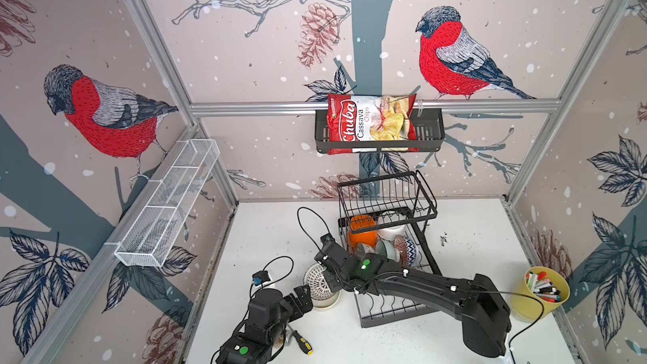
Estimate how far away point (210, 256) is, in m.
1.118
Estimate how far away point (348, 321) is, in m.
0.905
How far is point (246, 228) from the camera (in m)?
1.146
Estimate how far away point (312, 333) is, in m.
0.865
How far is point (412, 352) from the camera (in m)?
0.844
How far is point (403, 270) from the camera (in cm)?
57.1
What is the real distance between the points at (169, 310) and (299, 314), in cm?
45.1
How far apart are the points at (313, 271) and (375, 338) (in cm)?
27.5
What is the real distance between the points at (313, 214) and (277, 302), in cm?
21.7
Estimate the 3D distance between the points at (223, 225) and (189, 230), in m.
0.233
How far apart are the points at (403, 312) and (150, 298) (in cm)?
71.2
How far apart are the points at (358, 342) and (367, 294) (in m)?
0.319
